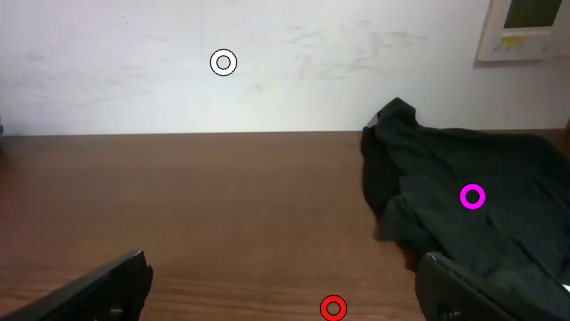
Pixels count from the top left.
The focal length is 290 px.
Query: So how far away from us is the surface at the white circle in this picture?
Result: 22.4 in
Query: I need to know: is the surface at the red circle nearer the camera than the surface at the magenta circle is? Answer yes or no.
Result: yes
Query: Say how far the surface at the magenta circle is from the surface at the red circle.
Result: 9.2 in
